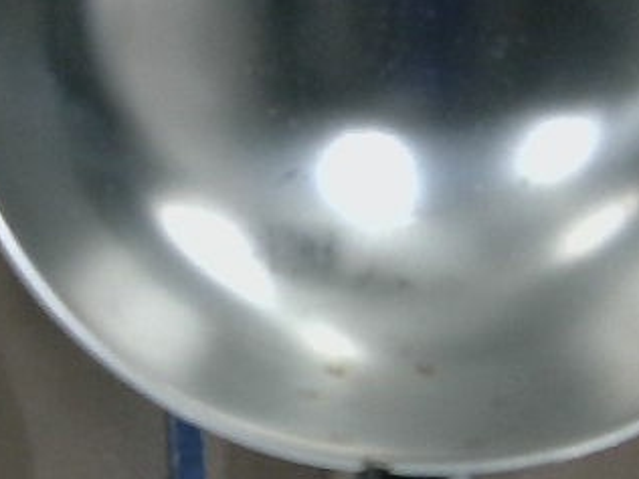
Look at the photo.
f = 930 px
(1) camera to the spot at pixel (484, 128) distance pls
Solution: The camera is 0.128 m from the spot at pixel (484, 128).
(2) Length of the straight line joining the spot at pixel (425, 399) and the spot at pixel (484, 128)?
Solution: Best guess: 0.037 m.
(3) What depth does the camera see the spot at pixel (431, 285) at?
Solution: Close to 0.125 m.
